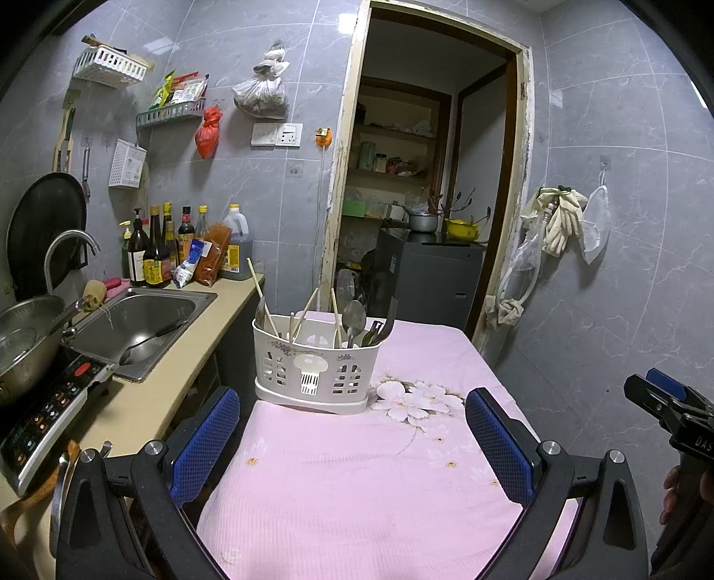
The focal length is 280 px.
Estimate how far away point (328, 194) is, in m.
0.87
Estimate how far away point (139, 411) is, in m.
0.31
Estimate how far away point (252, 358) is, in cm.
109.7
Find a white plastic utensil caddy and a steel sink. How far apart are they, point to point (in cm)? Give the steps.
White plastic utensil caddy: pixel (314, 364), depth ≈ 36.9 cm
Steel sink: pixel (133, 321), depth ≈ 66.1 cm
Difference in the image plane ≈ 63.4 cm
Depth difference = 66.1 - 36.9 = 29.2 cm
Straight-line distance = √(difference in the image plane² + depth difference²) = √(63.4² + 29.2²) = 69.8 cm
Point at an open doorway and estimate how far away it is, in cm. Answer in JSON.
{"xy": [424, 200], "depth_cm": 204.2}
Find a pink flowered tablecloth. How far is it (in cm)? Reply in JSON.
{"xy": [357, 481], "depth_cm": 29.8}
